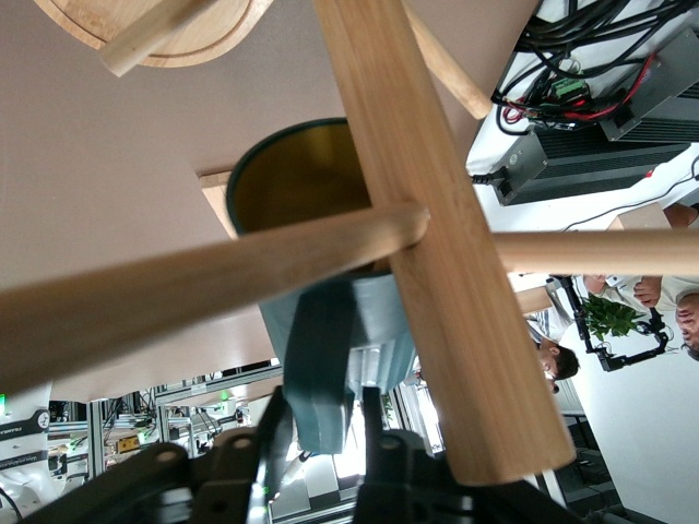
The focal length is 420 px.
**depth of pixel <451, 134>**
10.1 cm

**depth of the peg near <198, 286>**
5.4 cm

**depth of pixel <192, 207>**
51.6 cm

